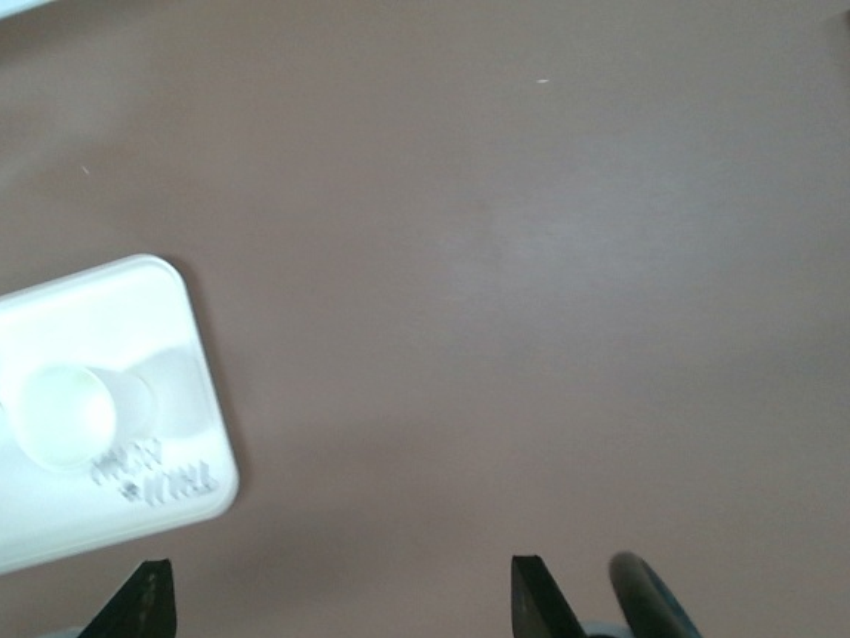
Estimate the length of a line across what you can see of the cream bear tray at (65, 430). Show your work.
Actual size ≈ 22.4 cm
Edges: (9, 295), (78, 551)
Apparent size = √((78 - 9)² + (551 - 295)²) = 265 px
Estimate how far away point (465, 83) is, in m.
0.452
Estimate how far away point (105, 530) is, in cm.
48.2
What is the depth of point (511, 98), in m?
0.449
